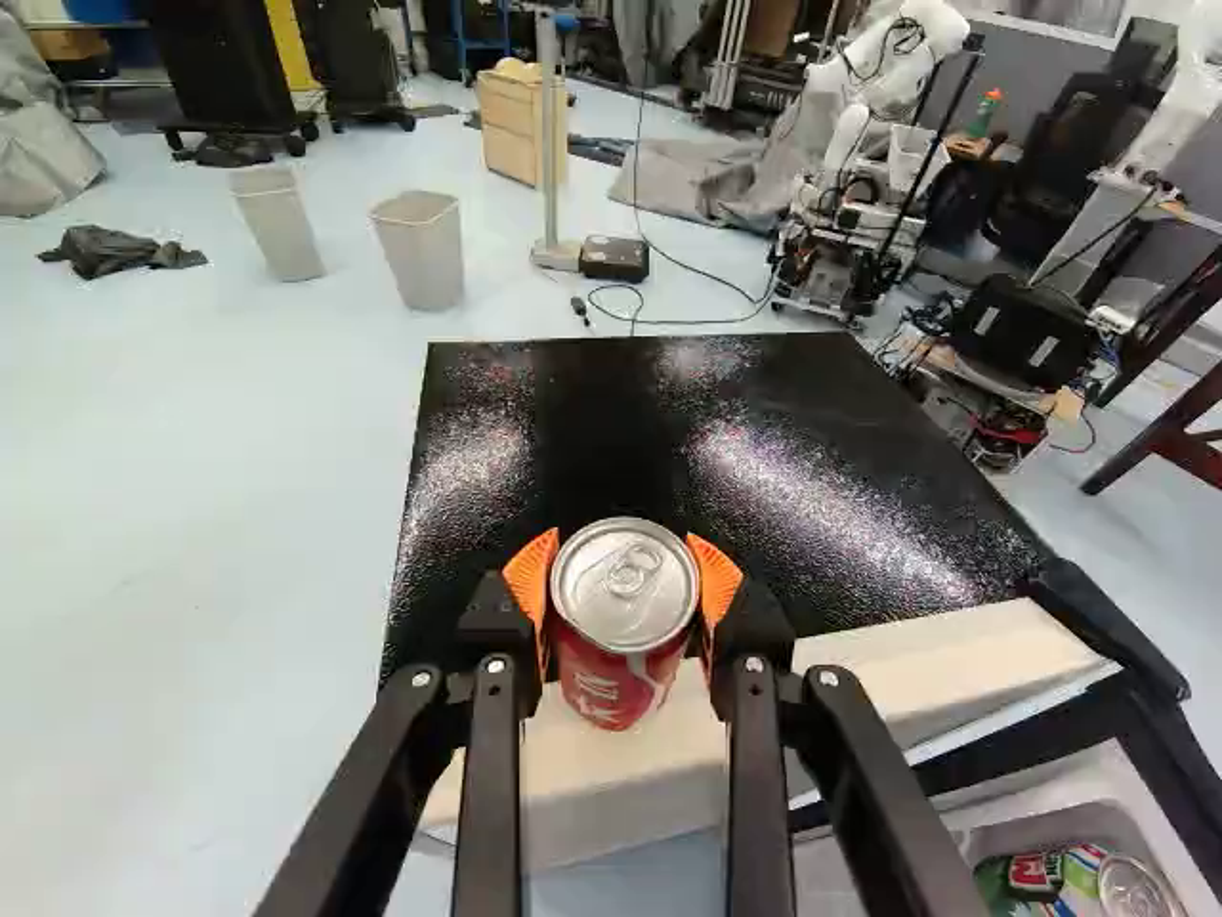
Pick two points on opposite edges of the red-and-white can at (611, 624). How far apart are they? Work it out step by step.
Real size ≈ 4.7 cm
Opposite edges: (556, 624), (688, 624)
Apparent size = 688 − 556 = 132 px
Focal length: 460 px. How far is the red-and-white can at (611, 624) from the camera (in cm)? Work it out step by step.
Depth = focal length × real size ÷ apparent size = 460 × 4.7 ÷ 132 = 16.4 cm
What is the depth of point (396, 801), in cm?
10.0
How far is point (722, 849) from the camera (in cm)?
83.1
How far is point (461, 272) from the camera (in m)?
2.02
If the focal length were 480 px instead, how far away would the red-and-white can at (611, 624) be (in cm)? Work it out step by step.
Depth = focal length × real size ÷ apparent size = 480 × 4.7 ÷ 132 = 17.1 cm
